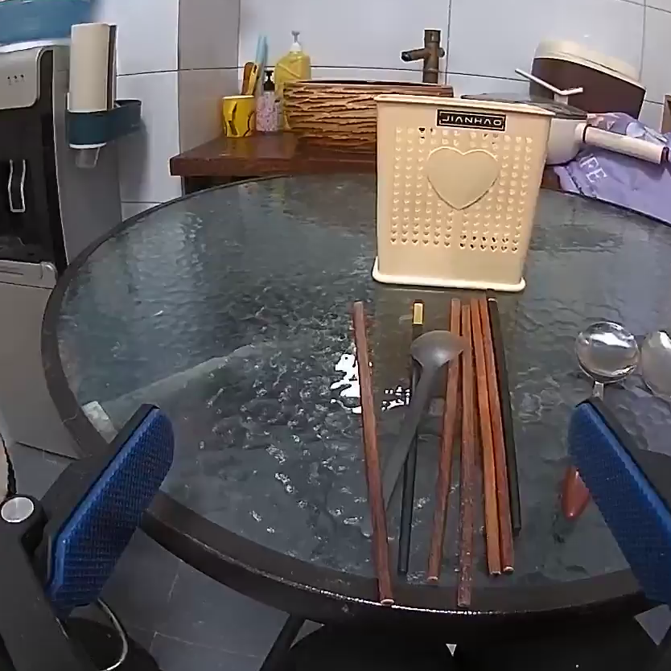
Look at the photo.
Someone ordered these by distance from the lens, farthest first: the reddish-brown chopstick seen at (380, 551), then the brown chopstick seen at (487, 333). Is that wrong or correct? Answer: Wrong
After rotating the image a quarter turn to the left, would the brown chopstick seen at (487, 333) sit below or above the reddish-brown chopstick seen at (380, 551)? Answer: Above
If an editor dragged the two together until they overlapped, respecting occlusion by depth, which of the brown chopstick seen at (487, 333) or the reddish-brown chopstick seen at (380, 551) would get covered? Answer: The brown chopstick
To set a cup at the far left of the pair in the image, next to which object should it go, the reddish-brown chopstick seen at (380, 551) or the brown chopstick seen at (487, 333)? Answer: The reddish-brown chopstick
